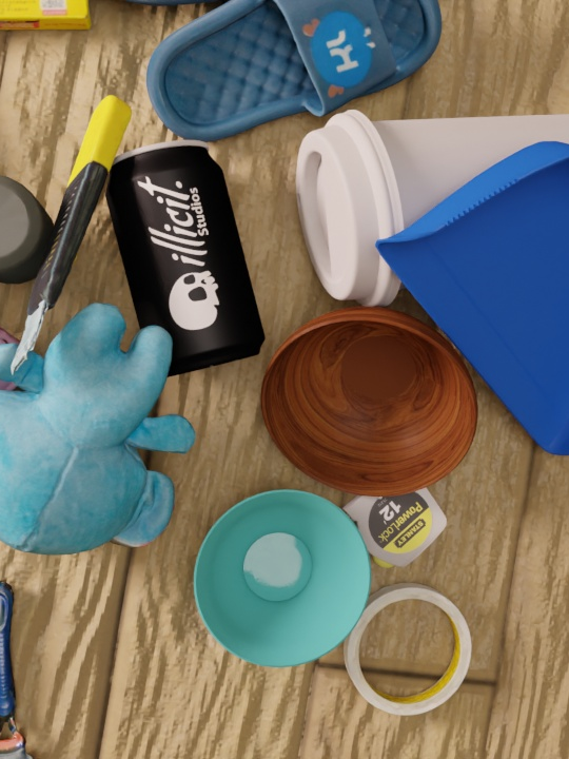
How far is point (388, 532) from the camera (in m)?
0.707
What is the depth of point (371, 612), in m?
0.707
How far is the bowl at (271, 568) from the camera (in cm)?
68.4
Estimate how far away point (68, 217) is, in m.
0.584
